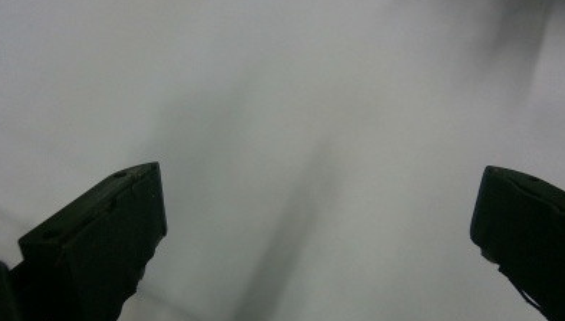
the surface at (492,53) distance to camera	25.8 centimetres
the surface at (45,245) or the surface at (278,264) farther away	The surface at (278,264)
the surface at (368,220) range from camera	20.8 centimetres
